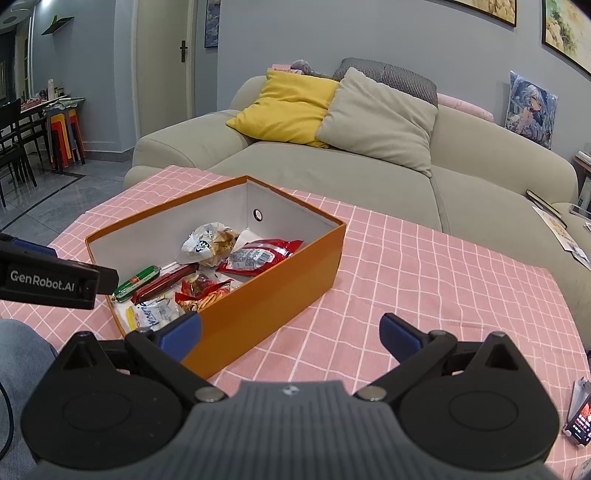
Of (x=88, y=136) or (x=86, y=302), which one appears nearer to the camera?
(x=86, y=302)

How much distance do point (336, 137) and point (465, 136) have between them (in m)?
0.647

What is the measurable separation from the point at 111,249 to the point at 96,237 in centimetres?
3.3

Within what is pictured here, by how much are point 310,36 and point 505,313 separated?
1497 millimetres

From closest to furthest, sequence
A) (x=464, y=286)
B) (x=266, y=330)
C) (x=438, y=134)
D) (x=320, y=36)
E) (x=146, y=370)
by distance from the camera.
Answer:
1. (x=146, y=370)
2. (x=266, y=330)
3. (x=464, y=286)
4. (x=438, y=134)
5. (x=320, y=36)

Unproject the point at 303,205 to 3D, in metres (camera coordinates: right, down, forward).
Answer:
(0.017, -0.066, 0.407)

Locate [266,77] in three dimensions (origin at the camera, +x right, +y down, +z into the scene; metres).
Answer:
(-0.128, -0.842, 1.162)

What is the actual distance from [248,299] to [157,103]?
2684 mm

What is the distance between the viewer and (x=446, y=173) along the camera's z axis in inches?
37.44

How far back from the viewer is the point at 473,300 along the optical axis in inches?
16.30

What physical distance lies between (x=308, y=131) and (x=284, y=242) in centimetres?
70.5

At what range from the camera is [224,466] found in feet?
0.114

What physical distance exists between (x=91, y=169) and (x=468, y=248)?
102.71 inches

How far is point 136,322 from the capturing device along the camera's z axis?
1.063 feet

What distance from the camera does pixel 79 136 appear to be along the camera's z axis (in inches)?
72.01

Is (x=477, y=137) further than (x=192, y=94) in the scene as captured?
No

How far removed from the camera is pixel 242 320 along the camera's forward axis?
0.931ft

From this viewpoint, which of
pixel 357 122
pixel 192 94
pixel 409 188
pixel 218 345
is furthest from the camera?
pixel 192 94

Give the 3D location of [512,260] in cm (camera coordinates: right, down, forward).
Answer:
(54.1, 2.5, 52.1)

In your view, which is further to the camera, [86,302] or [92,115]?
[92,115]

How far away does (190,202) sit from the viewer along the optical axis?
1.347 ft

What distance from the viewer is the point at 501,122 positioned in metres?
1.041

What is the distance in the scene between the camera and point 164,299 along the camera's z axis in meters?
0.360
